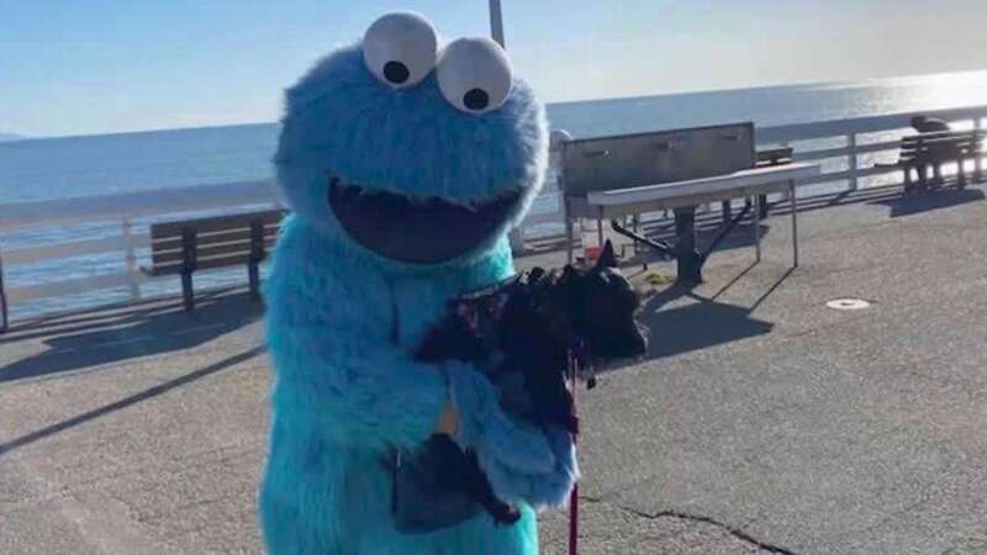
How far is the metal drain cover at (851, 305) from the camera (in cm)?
847.7
